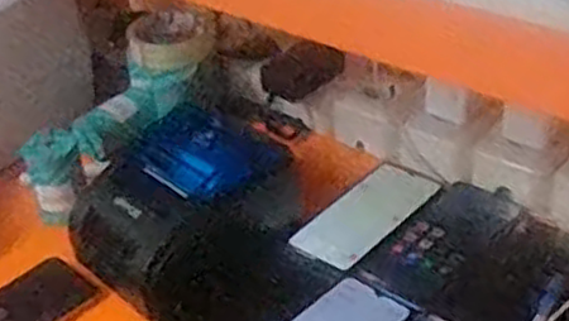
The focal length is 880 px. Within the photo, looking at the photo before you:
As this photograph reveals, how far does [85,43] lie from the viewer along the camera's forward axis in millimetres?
912

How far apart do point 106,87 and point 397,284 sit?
1.313 ft

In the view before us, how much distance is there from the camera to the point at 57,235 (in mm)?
814

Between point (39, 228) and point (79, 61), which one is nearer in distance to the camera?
point (39, 228)

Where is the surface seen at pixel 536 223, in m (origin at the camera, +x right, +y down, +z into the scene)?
(0.219, 0.055, 0.768)

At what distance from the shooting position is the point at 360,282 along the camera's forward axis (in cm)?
73.4

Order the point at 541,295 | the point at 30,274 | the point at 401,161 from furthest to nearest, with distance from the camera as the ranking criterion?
the point at 401,161
the point at 30,274
the point at 541,295

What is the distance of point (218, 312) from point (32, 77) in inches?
13.29

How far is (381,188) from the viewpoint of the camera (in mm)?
822

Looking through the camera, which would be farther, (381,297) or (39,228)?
(39,228)

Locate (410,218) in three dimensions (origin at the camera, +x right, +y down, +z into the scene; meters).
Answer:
(0.112, 0.051, 0.785)

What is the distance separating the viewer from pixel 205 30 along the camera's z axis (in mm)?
955

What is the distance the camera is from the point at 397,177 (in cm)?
83.5

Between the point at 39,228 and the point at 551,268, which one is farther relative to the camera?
the point at 39,228

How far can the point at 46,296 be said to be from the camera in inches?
29.98

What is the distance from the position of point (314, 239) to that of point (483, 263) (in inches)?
5.76

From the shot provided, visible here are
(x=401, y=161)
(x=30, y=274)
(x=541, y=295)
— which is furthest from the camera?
(x=401, y=161)

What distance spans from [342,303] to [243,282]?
86mm

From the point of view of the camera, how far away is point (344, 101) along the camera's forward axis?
2.945 ft

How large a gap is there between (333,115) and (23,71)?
316mm

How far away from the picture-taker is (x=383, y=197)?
81.2cm

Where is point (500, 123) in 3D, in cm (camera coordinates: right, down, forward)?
(19.6, -3.4, 80.6)

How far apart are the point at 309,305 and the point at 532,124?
260 millimetres
